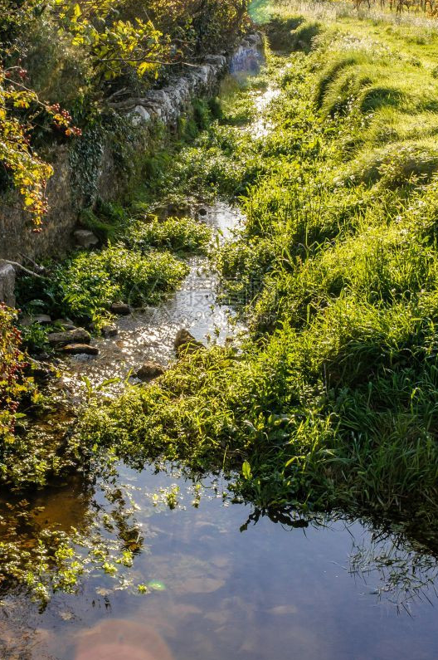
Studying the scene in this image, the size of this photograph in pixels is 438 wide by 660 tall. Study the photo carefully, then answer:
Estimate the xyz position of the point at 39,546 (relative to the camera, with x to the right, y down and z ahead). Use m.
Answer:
(-1.12, 1.35, 4.68)

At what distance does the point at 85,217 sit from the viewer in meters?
9.11

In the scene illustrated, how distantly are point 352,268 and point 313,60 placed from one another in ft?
41.3

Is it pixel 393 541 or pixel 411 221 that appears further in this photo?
pixel 411 221

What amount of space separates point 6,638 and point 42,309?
3943 mm

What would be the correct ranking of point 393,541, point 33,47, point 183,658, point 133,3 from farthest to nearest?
point 133,3, point 33,47, point 393,541, point 183,658

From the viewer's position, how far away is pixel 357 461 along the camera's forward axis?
5.51 m

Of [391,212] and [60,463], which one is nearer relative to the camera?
[60,463]

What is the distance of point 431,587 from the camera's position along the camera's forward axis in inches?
187

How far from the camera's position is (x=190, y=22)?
1549cm

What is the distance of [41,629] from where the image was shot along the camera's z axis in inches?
162

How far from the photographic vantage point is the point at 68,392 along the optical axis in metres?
6.34

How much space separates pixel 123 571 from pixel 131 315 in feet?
11.9

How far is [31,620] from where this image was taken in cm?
417

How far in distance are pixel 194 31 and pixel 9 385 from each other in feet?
42.6

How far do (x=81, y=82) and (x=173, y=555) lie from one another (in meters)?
6.01

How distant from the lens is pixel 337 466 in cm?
552

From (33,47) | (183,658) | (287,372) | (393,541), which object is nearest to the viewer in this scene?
(183,658)

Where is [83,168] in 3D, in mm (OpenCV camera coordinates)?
(-1634, -1949, 8895)

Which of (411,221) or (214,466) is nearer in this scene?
(214,466)

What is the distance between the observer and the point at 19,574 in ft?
14.6

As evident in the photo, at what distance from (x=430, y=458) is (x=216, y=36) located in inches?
582

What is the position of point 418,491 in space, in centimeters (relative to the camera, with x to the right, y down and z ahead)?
(141, 114, 536)
